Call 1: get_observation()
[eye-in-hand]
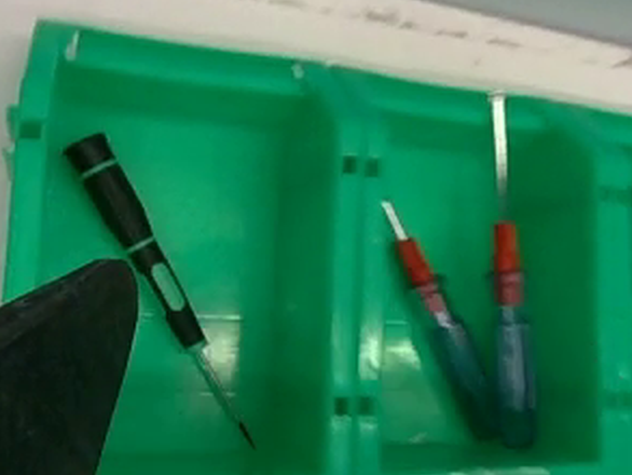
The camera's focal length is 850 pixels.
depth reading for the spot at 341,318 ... 310 mm
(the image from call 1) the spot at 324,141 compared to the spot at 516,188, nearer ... the spot at 324,141
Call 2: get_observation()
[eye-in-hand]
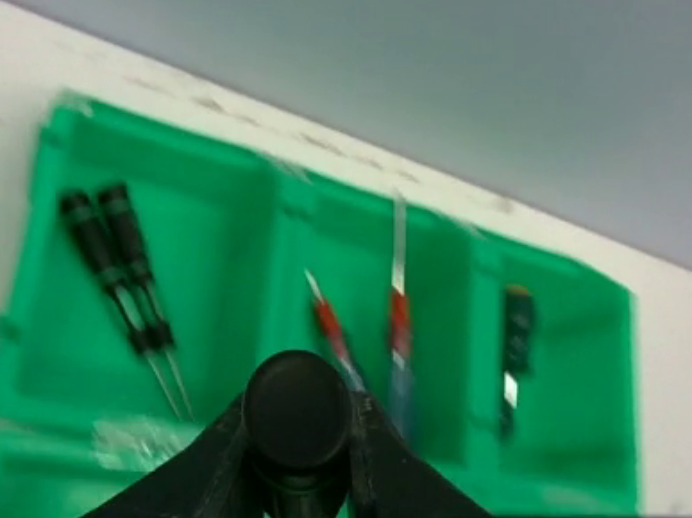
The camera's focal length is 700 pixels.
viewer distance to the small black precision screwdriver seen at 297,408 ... 103 mm
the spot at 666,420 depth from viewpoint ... 545 mm
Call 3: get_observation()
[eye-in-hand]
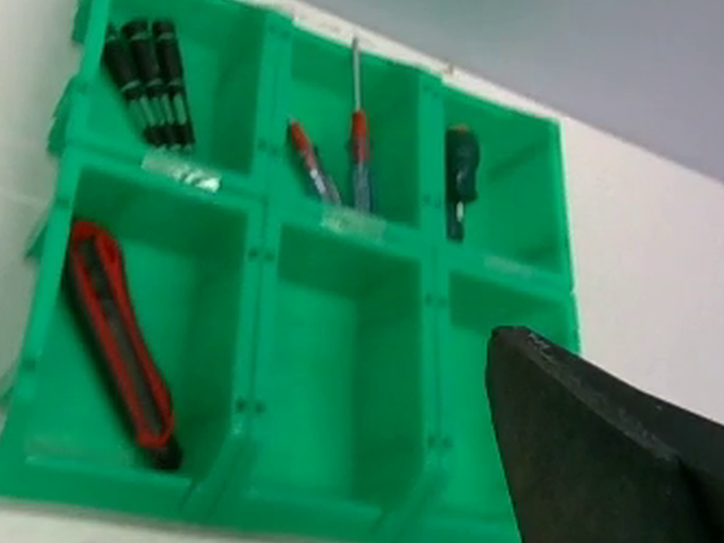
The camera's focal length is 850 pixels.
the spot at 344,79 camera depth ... 643 mm
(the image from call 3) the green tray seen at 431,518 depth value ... 517 mm
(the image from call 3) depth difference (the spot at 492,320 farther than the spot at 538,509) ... 505 mm
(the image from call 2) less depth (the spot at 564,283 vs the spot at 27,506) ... the spot at 27,506
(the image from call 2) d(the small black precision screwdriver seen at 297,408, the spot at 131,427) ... 200 mm
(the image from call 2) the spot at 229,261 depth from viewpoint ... 397 mm
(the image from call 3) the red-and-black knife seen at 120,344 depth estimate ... 476 mm
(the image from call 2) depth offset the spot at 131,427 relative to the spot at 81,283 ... -82 mm
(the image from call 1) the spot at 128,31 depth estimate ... 376 mm
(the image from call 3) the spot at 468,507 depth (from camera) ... 584 mm
